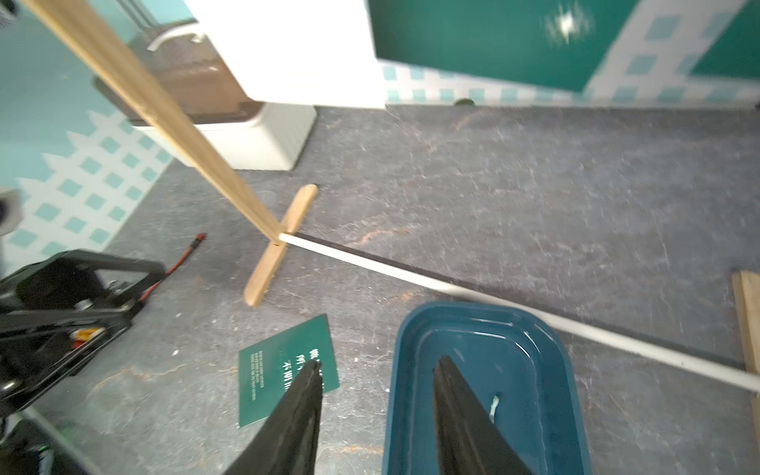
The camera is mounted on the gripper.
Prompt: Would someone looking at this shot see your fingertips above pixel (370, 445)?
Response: Yes.

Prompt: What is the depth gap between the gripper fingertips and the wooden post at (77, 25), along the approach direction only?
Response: 16.2 centimeters.

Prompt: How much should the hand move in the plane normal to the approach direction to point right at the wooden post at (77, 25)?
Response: Left by 21.4 centimeters and up by 12.5 centimeters.

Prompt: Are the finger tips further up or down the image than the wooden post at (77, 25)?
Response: Down.

